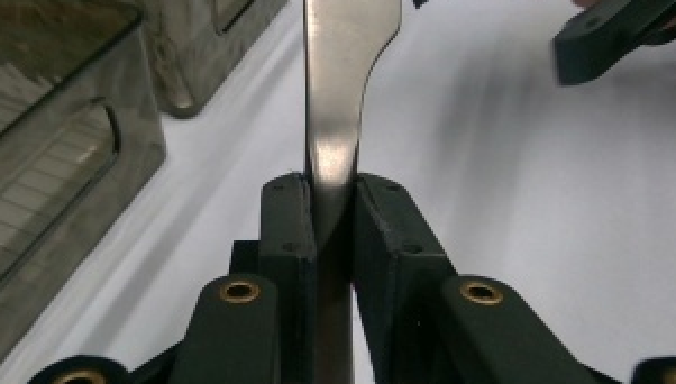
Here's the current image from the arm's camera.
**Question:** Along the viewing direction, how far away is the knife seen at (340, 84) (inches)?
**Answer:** 4.1 inches

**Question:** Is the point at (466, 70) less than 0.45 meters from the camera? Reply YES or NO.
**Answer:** YES

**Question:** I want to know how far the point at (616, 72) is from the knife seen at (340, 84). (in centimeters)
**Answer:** 28.3 centimeters

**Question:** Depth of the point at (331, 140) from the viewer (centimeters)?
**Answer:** 10.3 centimeters

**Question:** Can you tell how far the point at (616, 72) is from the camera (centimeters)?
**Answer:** 32.1 centimeters

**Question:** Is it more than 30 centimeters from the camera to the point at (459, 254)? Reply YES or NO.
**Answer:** NO

